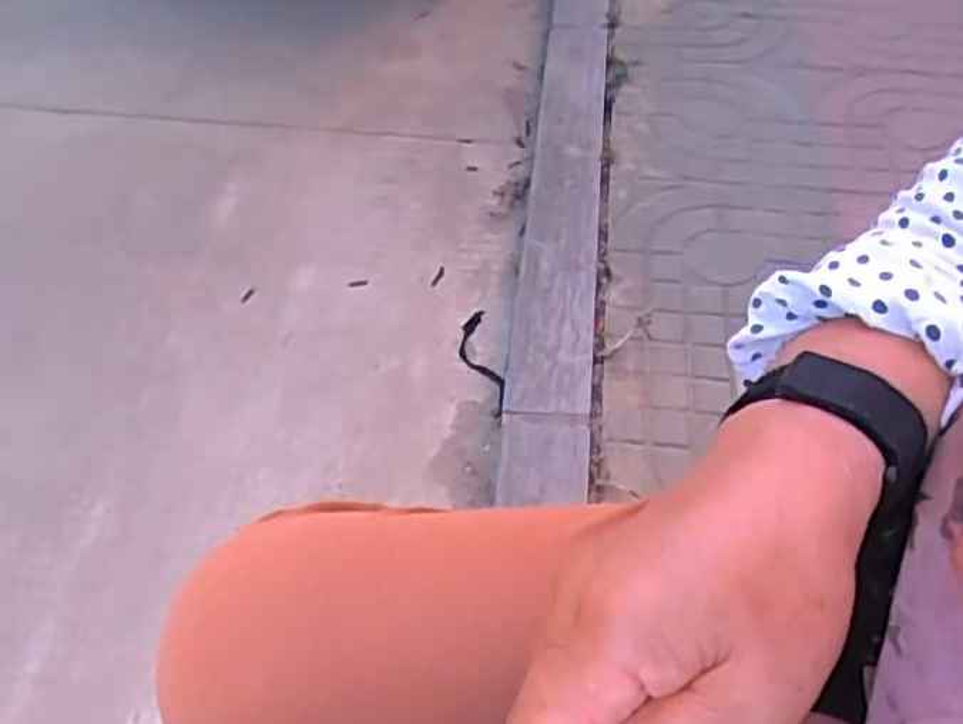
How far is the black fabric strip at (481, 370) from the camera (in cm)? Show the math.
Edges: (470, 315), (499, 418)
True size ≈ 15.1 cm
Apparent size = √((499 - 470)² + (418 - 315)²) = 107 px
Focal length ≈ 810 px
Depth = focal length · true size / apparent size = 810 · 15.1 / 107 = 114.3 cm
